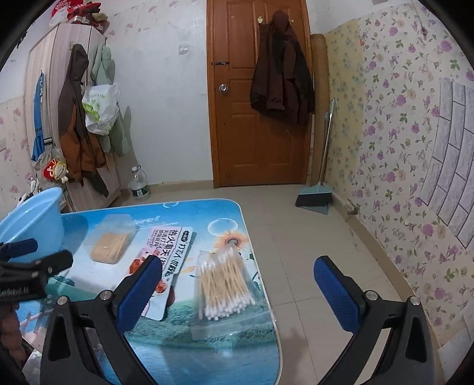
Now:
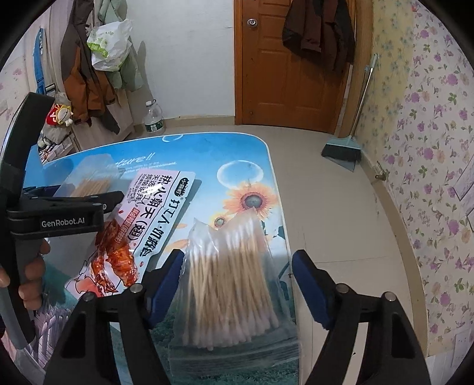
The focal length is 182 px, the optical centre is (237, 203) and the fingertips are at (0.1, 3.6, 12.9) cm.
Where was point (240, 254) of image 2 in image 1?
[227, 267]
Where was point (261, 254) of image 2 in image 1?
[239, 267]
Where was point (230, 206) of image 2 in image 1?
[218, 246]
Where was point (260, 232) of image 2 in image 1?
[238, 255]
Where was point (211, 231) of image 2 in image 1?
[209, 256]
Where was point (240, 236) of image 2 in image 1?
[226, 257]
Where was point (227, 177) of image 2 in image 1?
[214, 229]
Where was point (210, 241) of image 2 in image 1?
[209, 260]
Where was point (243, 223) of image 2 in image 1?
[227, 250]
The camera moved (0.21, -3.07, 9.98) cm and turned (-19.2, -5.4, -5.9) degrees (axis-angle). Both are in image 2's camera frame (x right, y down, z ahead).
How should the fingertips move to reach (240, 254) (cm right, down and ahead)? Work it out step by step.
Same point in image 1: (227, 267)
Lens distortion: small
Without the rotation = (227, 267) rotated by (19.2, 5.4, 5.9) degrees = (241, 203)
Disparity in y = 203 - 254 = -51 px
Pixels from centre = 203 - 203 = 0 px
Depth = (focal length * move down - pixels from centre * move ahead) / disparity = (182 * (-3.07) - 0 * 9.98) / (-51) = (-558.74 - 0) / (-51) = -558.74 / (-51) = 11.0 cm
Right of the camera = (x - centre x) * depth / focal length = (240 - 237) * 11.0 / 182 = 0.2 cm
Down from the camera = (y - centre y) * depth / focal length = (254 - 203) * 11.0 / 182 = 3.1 cm
Offset = (right, down, depth) - fingertips = (0.2, 3.1, 11.0) - (0.1, 3.6, 12.9) = (0.1, -0.5, -1.9) cm
Between the fingers? yes
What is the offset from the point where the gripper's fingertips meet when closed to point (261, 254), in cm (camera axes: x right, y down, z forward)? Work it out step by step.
Same point in image 1: (239, 267)
Lens distortion: small
Without the rotation = (239, 267) rotated by (19.2, 5.4, 5.9) degrees = (253, 204)
Disparity in y = 204 - 254 = -50 px
Pixels from centre = 204 - 203 = 1 px
Depth = (focal length * move down - pixels from centre * move ahead) / disparity = (182 * (-3.07) - 1 * 9.98) / (-50) = (-558.74 - 9.98) / (-50) = -568.72 / (-50) = 11.4 cm
Right of the camera: about 1.5 cm
Down from the camera: about 3.4 cm
Offset = (right, down, depth) - fingertips = (1.5, 3.4, 11.4) - (0.1, 3.6, 12.9) = (1.4, -0.2, -1.5) cm
Between the fingers? yes
